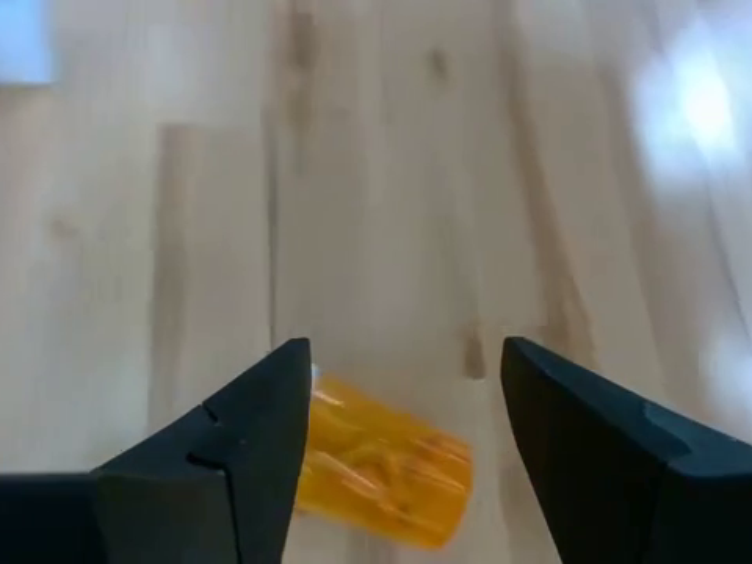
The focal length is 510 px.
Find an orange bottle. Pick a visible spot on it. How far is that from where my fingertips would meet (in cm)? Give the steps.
Where the fingertips would meet: at (419, 363), depth ≈ 10.9 cm
Orange bottle: at (389, 469), depth ≈ 17.8 cm
Ahead = object depth - fingertip depth = 17.8 - 10.9 = 6.9 cm
Right of the fingertips ≈ -0.4 cm
Down from the fingertips ≈ 4.9 cm
Distance = √(ahead² + right² + down²) = √(6.9² + (-0.4)² + 4.9²) = 8.5 cm
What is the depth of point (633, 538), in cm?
6.6
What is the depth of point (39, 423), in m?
0.171
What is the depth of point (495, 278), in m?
0.227
